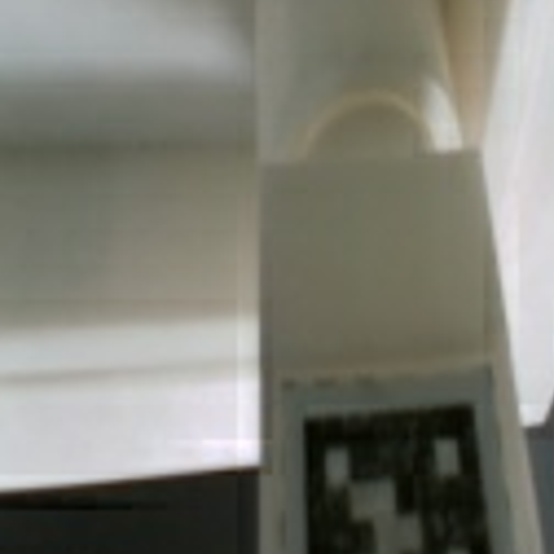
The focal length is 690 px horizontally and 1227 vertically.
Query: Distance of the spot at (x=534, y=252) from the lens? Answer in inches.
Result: Roughly 4.7 in from the viewpoint.
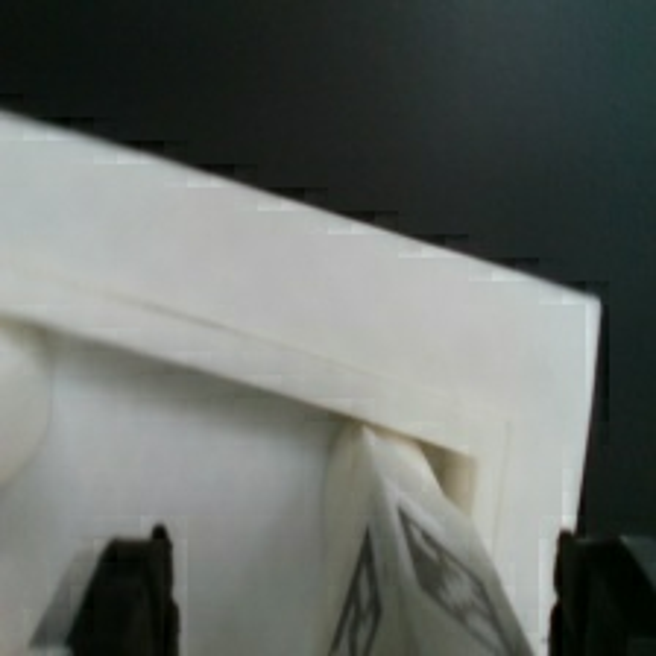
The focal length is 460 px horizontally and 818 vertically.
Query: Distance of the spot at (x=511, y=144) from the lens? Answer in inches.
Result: Roughly 5.4 in from the viewpoint.
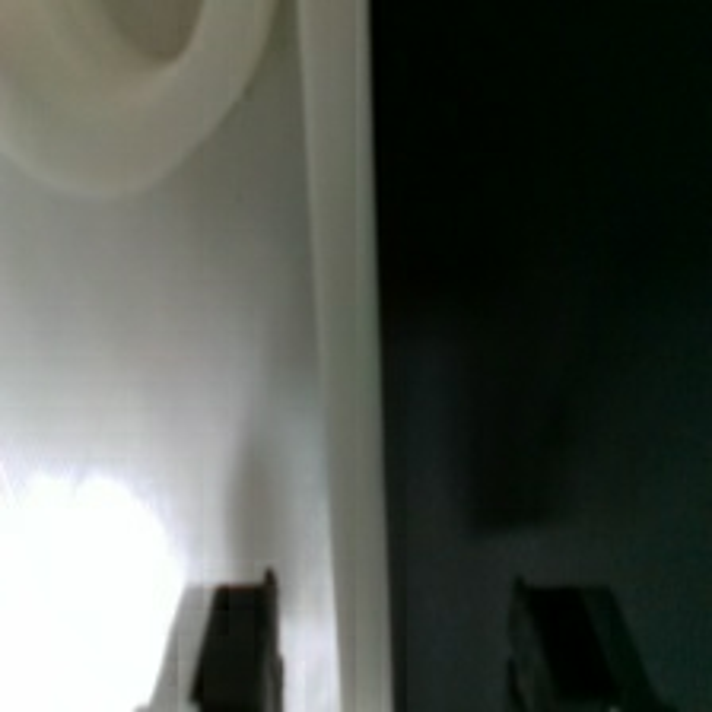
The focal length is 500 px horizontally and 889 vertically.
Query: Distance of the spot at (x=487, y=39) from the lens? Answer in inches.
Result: Roughly 4.7 in from the viewpoint.
